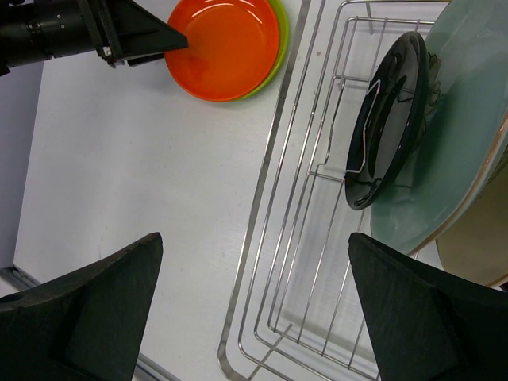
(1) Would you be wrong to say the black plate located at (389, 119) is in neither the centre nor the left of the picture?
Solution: no
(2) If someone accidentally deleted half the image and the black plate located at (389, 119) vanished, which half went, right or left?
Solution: right
